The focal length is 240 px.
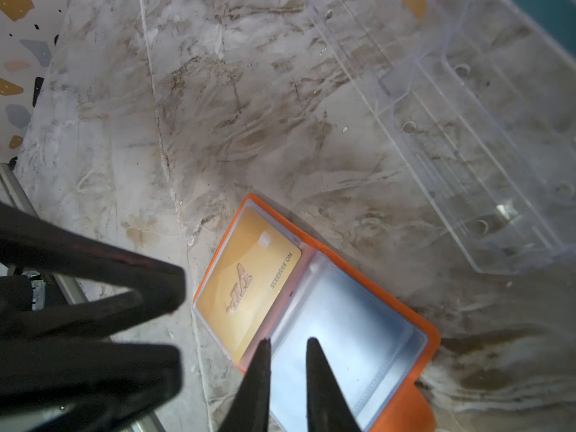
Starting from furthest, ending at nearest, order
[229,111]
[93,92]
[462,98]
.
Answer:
[93,92]
[229,111]
[462,98]

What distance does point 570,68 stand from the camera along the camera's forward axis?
111 mm

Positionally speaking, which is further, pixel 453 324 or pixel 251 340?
pixel 251 340

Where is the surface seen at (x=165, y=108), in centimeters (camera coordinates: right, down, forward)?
(-12.4, -10.2, 24.6)

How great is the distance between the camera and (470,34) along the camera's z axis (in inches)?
5.15

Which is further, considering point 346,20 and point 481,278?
point 346,20

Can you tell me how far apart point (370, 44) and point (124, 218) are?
0.895 feet

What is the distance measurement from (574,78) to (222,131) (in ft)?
0.696

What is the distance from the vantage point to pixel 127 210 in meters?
0.258

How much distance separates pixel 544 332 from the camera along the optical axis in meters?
0.107

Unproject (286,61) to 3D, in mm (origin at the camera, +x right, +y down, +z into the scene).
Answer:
(-1, -111, 184)

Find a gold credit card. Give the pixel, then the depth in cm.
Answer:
[247,284], 16.6 cm

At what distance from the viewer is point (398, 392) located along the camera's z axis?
0.123m

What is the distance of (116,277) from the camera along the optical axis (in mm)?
73

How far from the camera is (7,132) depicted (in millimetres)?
445

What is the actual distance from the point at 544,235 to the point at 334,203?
3.98 inches

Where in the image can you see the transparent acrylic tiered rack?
(491, 149)

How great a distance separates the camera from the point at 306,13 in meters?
0.180

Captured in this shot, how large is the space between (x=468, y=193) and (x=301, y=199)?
9.5 centimetres
